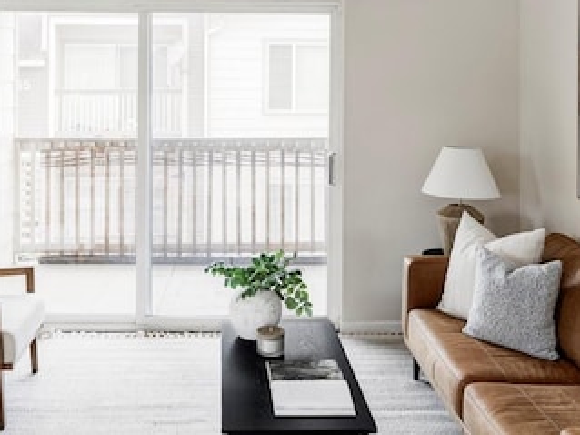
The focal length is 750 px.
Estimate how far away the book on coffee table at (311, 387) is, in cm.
277.5
